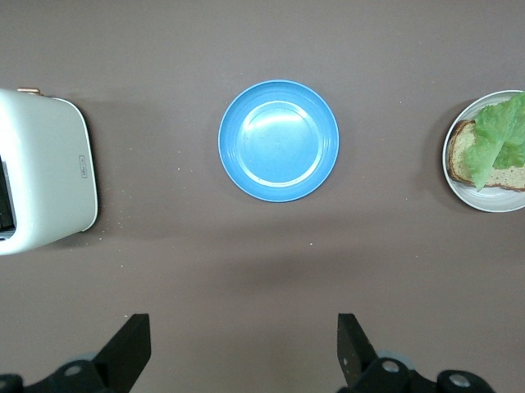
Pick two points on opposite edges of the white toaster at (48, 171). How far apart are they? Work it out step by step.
Real span ≈ 21.7 cm
Edges: (48, 97), (48, 242)
Span in pixels = 242 − 97 = 145 px
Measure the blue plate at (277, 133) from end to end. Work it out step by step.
Real span ≈ 20.0 cm
Edges: (278, 80), (278, 201)
Span in pixels = 201 − 80 = 121 px
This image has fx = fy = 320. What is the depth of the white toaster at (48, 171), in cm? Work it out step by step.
Depth = focal length × real span / span in pixels = 320 × 21.7 / 145 = 47.9 cm
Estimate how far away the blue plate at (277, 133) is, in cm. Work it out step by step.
Depth = focal length × real span / span in pixels = 320 × 20.0 / 121 = 52.9 cm
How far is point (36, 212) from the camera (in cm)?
42.2
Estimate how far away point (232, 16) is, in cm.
51.8
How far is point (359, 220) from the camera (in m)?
0.57
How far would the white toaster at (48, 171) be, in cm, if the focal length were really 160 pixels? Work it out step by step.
Depth = focal length × real span / span in pixels = 160 × 21.7 / 145 = 23.9 cm
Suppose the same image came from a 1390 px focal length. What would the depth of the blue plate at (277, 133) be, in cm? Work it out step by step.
Depth = focal length × real span / span in pixels = 1390 × 20.0 / 121 = 229.8 cm
